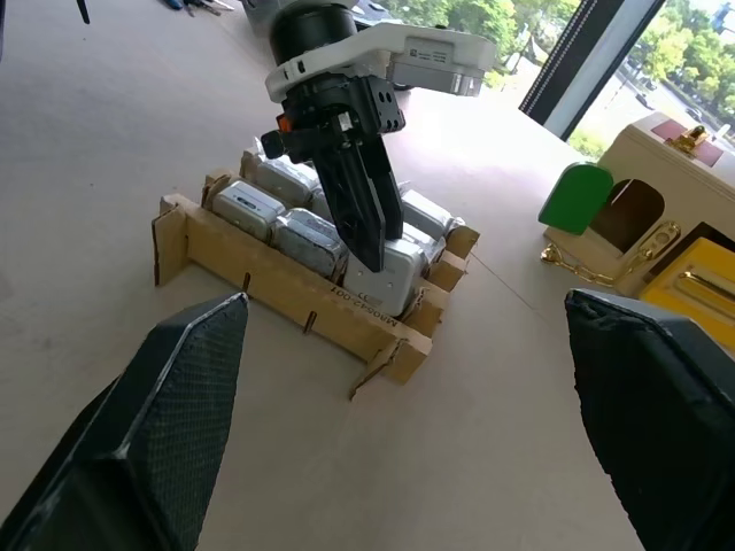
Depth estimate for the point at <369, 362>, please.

11.0 in from the camera.

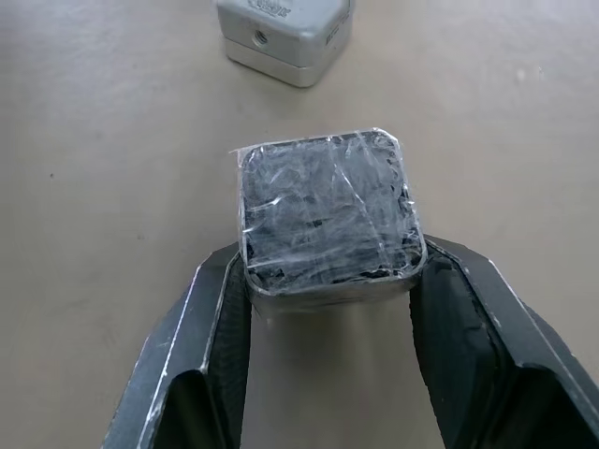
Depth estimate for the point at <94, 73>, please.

5.9 in from the camera.

